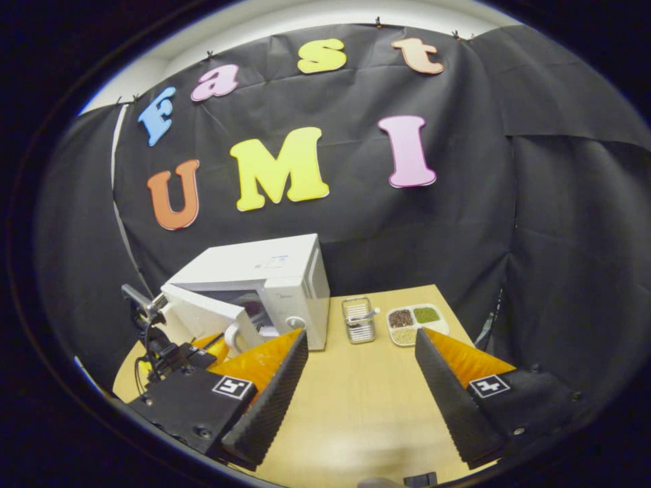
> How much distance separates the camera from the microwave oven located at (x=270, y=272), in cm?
45.9 centimetres
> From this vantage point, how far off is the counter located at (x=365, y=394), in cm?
33.6 centimetres
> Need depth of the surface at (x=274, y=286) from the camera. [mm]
406 millimetres
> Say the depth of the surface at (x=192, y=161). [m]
0.696 metres
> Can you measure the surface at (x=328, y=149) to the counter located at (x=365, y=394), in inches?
31.6 inches
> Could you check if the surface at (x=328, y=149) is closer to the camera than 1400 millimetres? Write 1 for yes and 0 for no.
1
